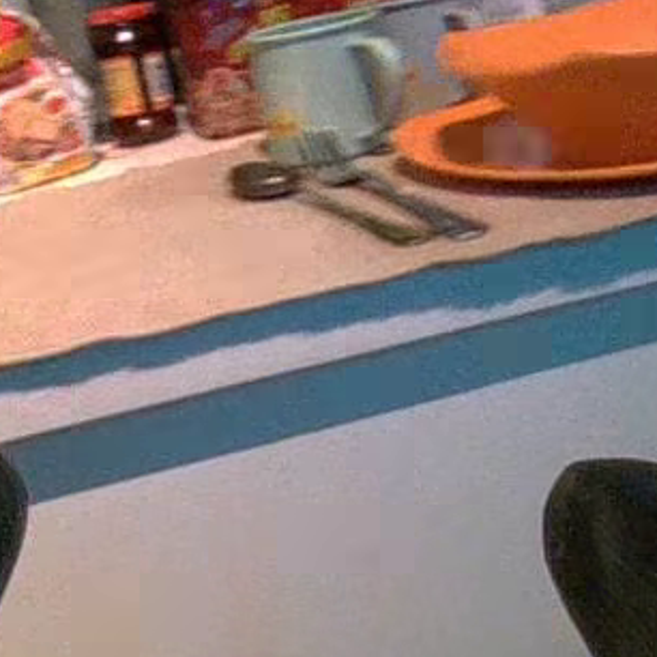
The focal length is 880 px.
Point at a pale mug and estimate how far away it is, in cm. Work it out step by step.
Position in the image: (325, 74)
Edge pixels: (260, 101), (405, 72)
Span in the image = √((405 - 260)² + (101 - 72)²) = 148 px
True span ≈ 8.8 cm
Depth = focal length · true span / span in the image = 880 · 8.8 / 148 = 52.3 cm
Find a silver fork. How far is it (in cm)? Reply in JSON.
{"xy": [320, 149], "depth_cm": 50.8}
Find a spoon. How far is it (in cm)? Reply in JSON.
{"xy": [258, 181], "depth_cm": 48.1}
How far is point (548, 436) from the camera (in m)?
0.398
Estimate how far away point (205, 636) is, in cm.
43.1
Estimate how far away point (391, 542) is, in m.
0.418
